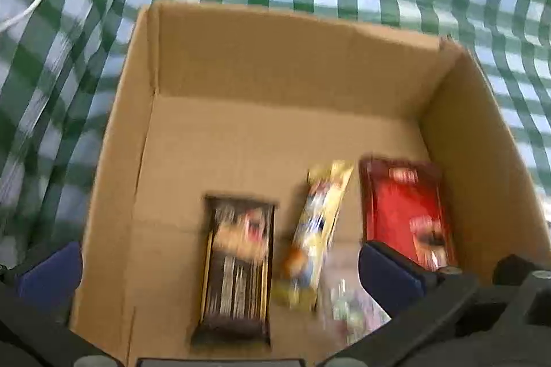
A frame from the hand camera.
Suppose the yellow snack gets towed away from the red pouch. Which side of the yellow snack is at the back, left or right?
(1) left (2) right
(2) right
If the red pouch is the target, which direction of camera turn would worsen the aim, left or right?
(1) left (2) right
(1) left
